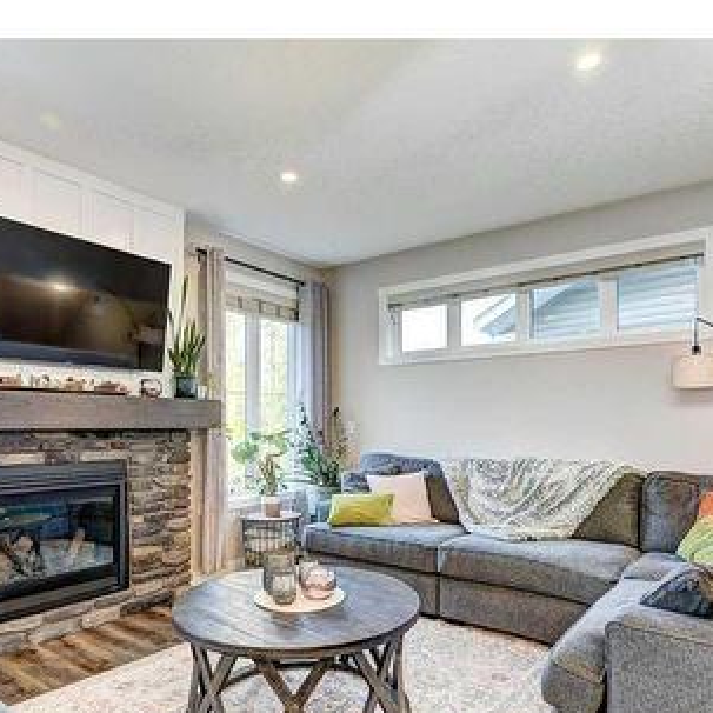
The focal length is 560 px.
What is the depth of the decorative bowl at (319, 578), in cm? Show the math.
Edges: (316, 561), (316, 600)
Real span ~ 15.8 cm
Apparent span = 600 - 561 = 39 px
Depth = focal length * real span / apparent span = 560 * 15.8 / 39 = 226.9 cm
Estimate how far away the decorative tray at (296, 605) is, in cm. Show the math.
Edges: (253, 600), (345, 598)
Real span ~ 35.9 cm
Apparent span = sqrt((345 - 253)**2 + (600 - 598)**2) = 92 px
Depth = focal length * real span / apparent span = 560 * 35.9 / 92 = 218.5 cm
